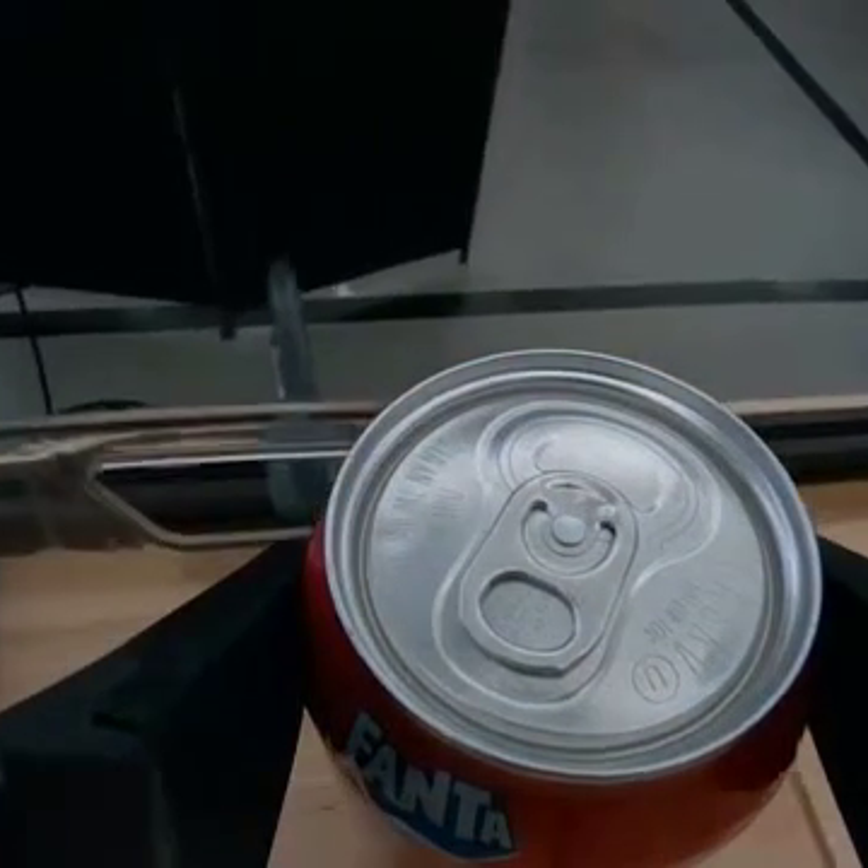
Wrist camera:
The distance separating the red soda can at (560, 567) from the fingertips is 2.6 cm.
